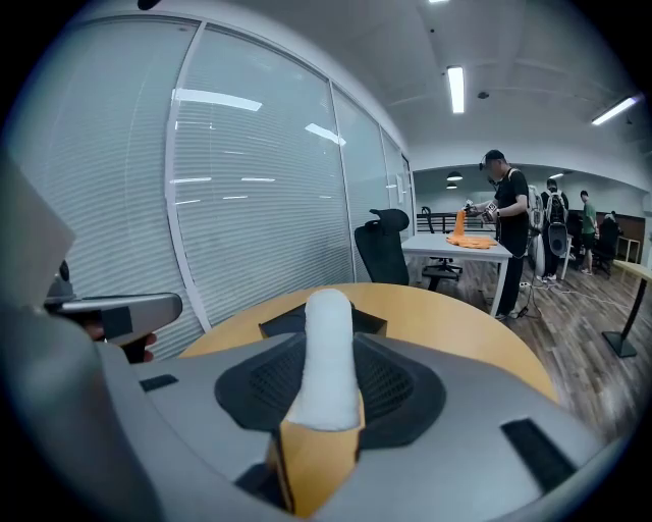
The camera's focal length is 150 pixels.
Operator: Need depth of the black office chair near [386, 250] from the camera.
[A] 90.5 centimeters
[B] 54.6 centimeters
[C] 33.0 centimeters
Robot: A
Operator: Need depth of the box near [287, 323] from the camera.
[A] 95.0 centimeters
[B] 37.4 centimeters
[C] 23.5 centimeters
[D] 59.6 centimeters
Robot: B
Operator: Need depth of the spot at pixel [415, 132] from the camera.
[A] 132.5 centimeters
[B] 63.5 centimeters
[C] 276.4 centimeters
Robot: C
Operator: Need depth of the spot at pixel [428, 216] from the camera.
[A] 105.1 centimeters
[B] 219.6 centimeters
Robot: B
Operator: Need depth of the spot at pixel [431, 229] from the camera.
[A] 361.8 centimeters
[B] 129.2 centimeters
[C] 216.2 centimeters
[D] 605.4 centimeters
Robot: C
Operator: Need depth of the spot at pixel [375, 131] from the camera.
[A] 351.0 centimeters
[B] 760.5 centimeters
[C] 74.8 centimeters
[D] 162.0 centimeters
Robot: D
